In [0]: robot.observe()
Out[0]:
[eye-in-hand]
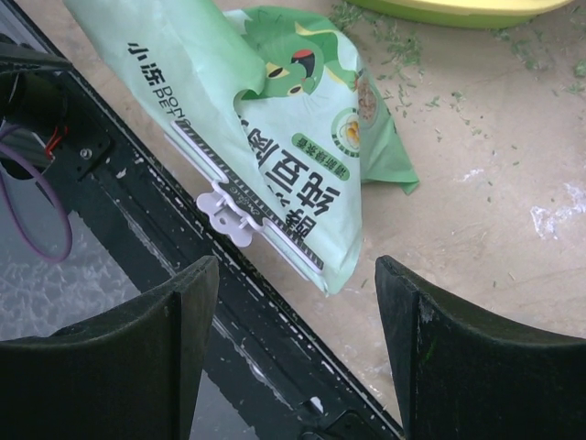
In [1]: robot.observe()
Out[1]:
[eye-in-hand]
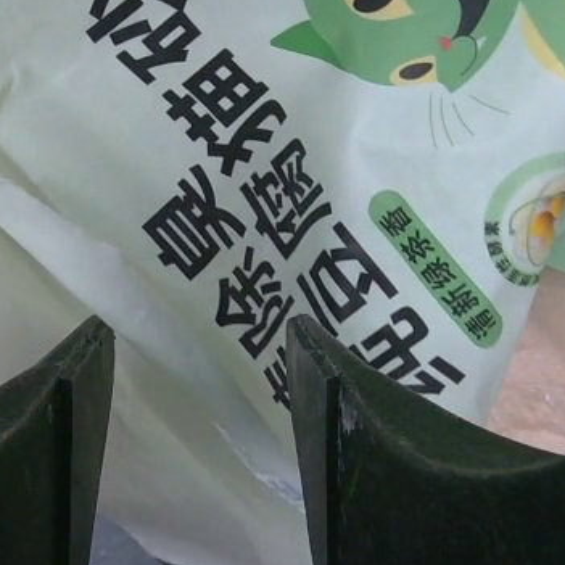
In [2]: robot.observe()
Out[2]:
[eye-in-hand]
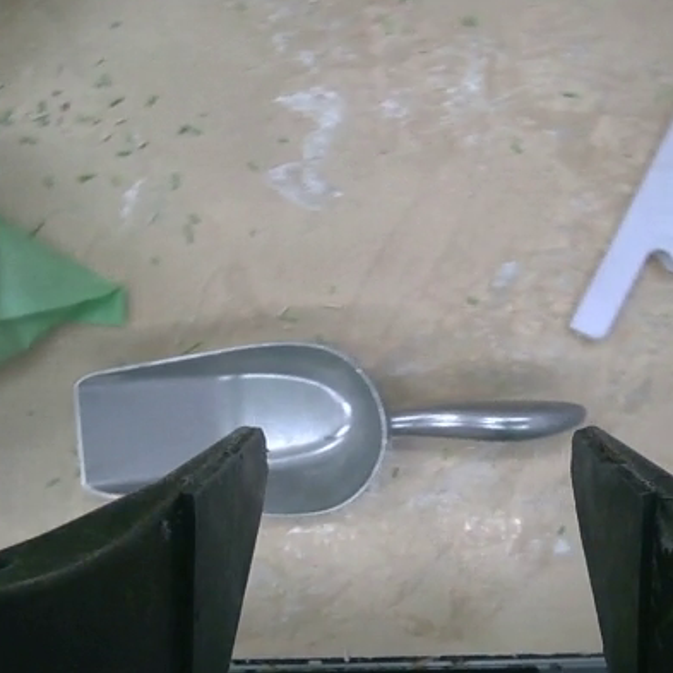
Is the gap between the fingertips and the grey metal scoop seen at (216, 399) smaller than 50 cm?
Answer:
yes
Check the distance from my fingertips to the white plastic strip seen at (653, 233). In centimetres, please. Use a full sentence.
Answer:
The gap between the jaw tips and the white plastic strip seen at (653, 233) is about 24.4 cm.
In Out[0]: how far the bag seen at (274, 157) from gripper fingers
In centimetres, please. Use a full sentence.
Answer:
Distance from the claw tips to the bag seen at (274, 157) is estimated at 15.8 cm.
